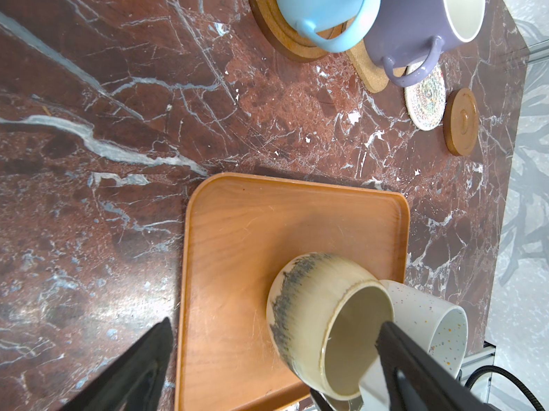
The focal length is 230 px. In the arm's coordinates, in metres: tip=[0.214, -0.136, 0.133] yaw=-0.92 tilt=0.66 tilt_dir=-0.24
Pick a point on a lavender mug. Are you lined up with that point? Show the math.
Lavender mug: at (422, 25)
Where the gripper would land if it went straight down: (196, 257)
Gap right in the image ≈ 0.198 m
Gap up in the image ≈ 0.199 m
Image right, in the arm's axes = (cos(yaw), sin(yaw)) = (cos(-0.92), sin(-0.92)) = (0.606, -0.796)
Image up, in the arm's axes = (-sin(yaw), cos(yaw)) = (0.796, 0.606)
Move = gap right × image right + gap up × image up = 0.198 × (0.606, -0.796) + 0.199 × (0.796, 0.606) = (0.278, -0.037) m
Target = tip + move = (0.214, -0.136) + (0.278, -0.037) = (0.492, -0.173) m
Distance to move = √(0.278² + (-0.037)²) = 0.280 m
Lined up (within 0.02 m)? 0.280 ≥ 0.02, so no
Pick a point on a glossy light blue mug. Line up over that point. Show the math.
Glossy light blue mug: at (311, 13)
Where the gripper would land if it went straight down: (196, 257)
Gap right in the image ≈ 0.088 m
Gap up in the image ≈ 0.190 m
Image right, in the arm's axes = (cos(yaw), sin(yaw)) = (cos(-0.92), sin(-0.92)) = (0.606, -0.796)
Image up, in the arm's axes = (-sin(yaw), cos(yaw)) = (0.796, 0.606)
Move = gap right × image right + gap up × image up = 0.088 × (0.606, -0.796) + 0.190 × (0.796, 0.606) = (0.205, 0.045) m
Target = tip + move = (0.214, -0.136) + (0.205, 0.045) = (0.419, -0.091) m
Distance to move = √(0.205² + 0.045²) = 0.210 m
Already lined up (within 0.02 m)? 0.210 ≥ 0.02, so no
